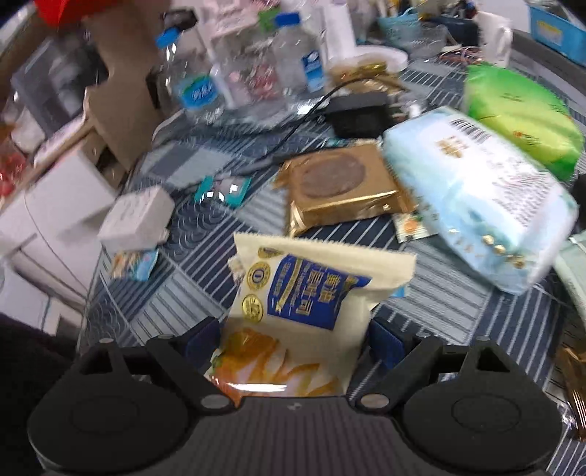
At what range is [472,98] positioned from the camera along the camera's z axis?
0.610ft

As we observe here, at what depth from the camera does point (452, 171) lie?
0.524 ft

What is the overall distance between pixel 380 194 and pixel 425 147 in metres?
0.052

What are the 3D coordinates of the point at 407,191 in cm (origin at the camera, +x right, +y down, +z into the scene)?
(8.4, -4.8, 18.6)

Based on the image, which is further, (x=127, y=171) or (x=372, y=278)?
(x=127, y=171)

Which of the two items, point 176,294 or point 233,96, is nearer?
point 176,294

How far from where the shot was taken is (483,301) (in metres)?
0.152

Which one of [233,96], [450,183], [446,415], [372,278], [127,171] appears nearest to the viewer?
[446,415]

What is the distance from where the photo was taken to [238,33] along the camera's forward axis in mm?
243

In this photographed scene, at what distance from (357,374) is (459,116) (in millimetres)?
220

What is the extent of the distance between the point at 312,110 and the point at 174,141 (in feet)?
0.759

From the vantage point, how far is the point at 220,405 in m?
0.059

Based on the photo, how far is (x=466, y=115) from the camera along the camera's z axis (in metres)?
0.203

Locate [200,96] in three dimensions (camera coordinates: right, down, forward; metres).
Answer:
(-0.142, -0.243, 0.346)

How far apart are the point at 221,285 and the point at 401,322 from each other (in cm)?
13.5

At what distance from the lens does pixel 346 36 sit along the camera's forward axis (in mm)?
367

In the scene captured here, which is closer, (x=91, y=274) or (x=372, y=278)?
(x=372, y=278)

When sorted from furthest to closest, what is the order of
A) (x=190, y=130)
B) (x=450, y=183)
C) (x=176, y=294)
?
(x=190, y=130) → (x=176, y=294) → (x=450, y=183)

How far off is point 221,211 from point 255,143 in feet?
0.353

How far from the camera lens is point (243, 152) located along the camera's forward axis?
303 mm

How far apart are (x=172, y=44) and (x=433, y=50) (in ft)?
1.520

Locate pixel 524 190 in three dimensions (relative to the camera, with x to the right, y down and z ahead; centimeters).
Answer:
(16.1, -4.6, 13.5)

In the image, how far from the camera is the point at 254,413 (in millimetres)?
56
